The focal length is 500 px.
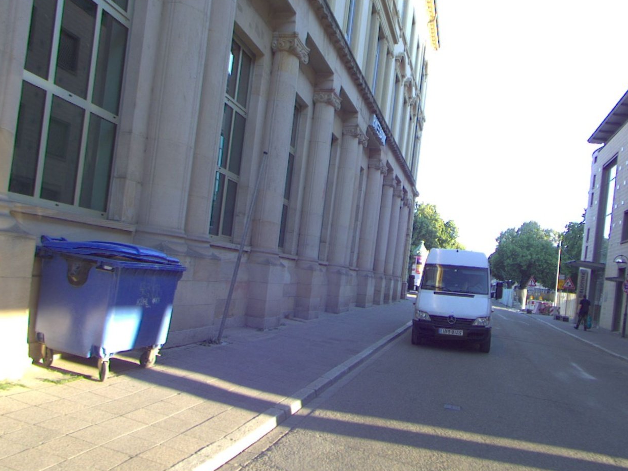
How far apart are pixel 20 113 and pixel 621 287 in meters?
26.5

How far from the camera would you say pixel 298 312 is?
13.2 meters

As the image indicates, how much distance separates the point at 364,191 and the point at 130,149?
14486 mm

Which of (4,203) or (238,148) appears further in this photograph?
(238,148)

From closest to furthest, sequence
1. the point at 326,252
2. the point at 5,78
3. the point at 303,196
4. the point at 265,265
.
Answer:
the point at 5,78, the point at 265,265, the point at 303,196, the point at 326,252

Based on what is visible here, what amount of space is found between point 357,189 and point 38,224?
12.6m

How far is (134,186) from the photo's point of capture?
7138 millimetres

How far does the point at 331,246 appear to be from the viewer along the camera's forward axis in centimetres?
1636

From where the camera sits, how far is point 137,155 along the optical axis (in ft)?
23.5

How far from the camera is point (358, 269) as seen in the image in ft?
67.4

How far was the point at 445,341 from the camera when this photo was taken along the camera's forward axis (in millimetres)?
13279

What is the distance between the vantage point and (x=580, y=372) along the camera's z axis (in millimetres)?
10084

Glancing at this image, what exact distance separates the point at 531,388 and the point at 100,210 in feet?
22.4

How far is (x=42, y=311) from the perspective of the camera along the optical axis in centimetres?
537

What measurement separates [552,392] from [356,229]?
13.2 metres

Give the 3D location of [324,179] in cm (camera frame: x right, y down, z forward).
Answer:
(31, -143, 1372)

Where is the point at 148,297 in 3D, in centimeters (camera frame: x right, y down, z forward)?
(-179, 66, 556)

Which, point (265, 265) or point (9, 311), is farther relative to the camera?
point (265, 265)

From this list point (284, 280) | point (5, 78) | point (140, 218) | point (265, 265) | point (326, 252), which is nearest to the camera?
point (5, 78)

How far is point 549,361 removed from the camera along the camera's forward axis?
1107cm

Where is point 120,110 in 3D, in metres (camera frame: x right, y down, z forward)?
(-2.57, -1.60, 7.05)

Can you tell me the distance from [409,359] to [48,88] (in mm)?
7195

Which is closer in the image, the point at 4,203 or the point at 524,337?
the point at 4,203
